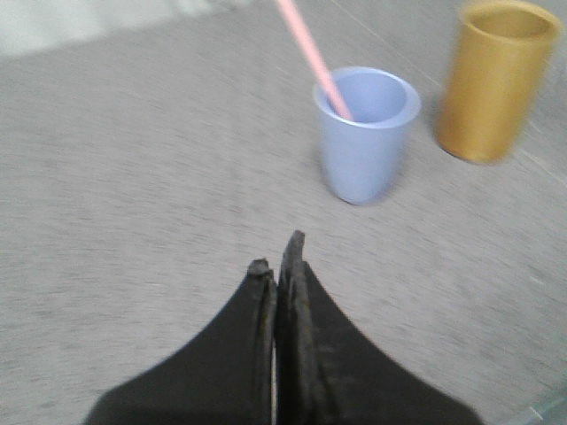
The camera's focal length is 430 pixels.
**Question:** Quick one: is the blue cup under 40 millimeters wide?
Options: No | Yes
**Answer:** No

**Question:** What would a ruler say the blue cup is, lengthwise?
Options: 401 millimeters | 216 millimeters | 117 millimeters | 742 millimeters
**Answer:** 117 millimeters

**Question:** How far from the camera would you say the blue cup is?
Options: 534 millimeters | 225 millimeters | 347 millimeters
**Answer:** 347 millimeters

